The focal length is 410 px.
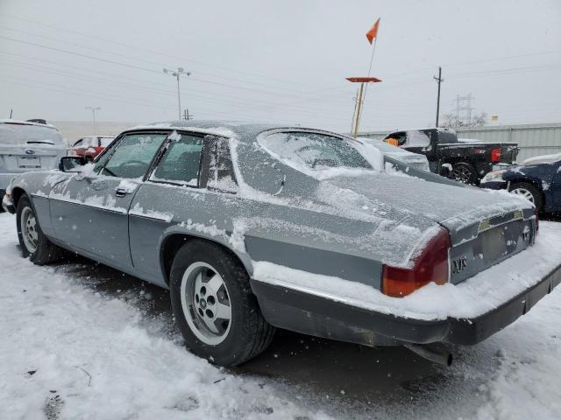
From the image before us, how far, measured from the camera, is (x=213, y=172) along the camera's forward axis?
253 centimetres

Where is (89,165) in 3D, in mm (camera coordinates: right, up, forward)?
(-1692, 393, 3676)

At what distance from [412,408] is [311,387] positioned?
0.53 metres

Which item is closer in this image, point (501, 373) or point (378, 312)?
point (378, 312)

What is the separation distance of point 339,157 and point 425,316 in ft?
4.91

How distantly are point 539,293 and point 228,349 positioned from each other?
173cm

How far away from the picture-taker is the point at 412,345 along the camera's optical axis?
186cm

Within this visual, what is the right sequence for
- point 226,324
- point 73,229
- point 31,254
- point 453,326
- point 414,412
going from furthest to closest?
1. point 31,254
2. point 73,229
3. point 226,324
4. point 414,412
5. point 453,326

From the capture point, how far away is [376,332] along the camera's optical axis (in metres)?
1.81

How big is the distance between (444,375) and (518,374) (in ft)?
1.34

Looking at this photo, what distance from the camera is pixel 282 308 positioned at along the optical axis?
2062 millimetres

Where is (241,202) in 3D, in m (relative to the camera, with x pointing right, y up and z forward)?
(-0.22, 0.04, 2.28)

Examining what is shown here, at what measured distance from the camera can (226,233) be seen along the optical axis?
7.39 ft

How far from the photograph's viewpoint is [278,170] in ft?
7.52

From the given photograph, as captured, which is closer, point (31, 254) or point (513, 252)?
point (513, 252)

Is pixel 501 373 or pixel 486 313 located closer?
pixel 486 313

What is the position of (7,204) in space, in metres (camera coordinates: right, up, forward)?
(-3.16, 0.07, 4.79)

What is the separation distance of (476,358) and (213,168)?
79.6 inches

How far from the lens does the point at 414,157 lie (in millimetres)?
7633

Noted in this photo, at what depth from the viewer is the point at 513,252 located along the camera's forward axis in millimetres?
2408

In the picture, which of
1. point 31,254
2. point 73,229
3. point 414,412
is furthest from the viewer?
point 31,254

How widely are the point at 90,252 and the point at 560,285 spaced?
13.6 ft

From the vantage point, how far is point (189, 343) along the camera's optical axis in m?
2.60
